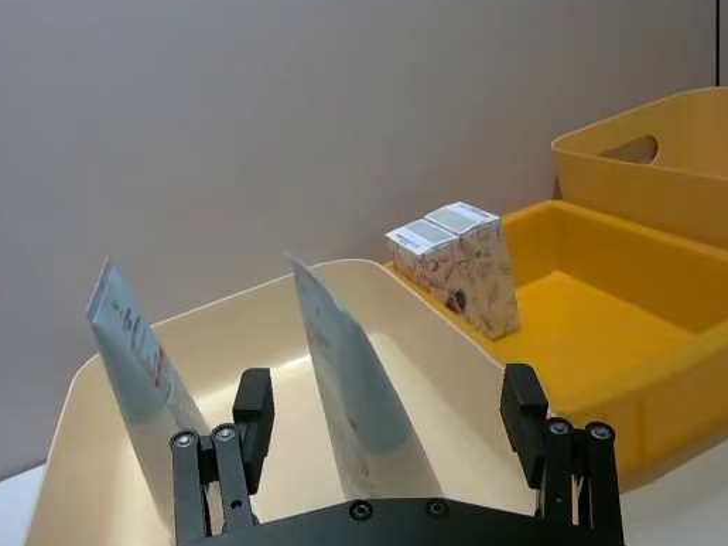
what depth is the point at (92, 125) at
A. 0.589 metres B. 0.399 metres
B. 0.399 metres
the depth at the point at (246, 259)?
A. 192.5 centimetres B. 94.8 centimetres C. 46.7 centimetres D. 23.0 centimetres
C. 46.7 centimetres
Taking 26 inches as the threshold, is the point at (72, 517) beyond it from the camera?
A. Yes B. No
B. No
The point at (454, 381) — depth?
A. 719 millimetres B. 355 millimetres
B. 355 millimetres
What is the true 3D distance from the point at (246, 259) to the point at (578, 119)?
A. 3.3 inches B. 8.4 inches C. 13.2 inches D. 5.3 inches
C. 13.2 inches
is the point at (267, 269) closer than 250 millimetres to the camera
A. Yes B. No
B. No
